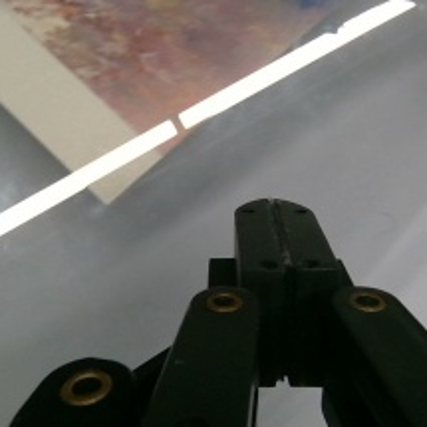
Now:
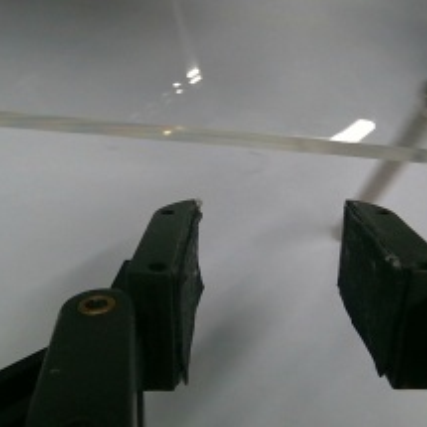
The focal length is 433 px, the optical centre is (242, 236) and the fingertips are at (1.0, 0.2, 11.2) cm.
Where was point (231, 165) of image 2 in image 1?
[362, 222]
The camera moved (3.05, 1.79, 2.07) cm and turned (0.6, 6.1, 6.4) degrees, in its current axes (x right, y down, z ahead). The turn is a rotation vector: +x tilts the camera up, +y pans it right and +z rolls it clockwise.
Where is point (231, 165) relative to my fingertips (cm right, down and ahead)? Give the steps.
Same point in image 1: (362, 222)
Lens distortion: small
Corrected for the turn = (362, 222) rotated by (-0.6, -6.1, -6.4) degrees = (312, 216)
Shift in x = 312 − 231 = 81 px
Pixels from centre = 312 − 242 = 70 px
Depth = (focal length × move right − pixels from centre × move ahead) ÷ shift = (433 × 3.05 − 70 × 2.07) ÷ 81 = (1320.65 − 144.9) ÷ 81 = 1175.75 ÷ 81 = 14.5 cm
Right of the camera = (x − centre x) × depth ÷ focal length = (231 − 242) × 14.5 ÷ 433 = -0.4 cm
Down from the camera = (y − centre y) × depth ÷ focal length = (165 − 236) × 14.5 ÷ 433 = -2.4 cm
From the fingertips = (right, down, depth) − fingertips = (-0.4, -2.4, 14.5) − (1.0, 0.2, 11.2) = (-1.4, -2.6, 3.3) cm
Between the fingers? no
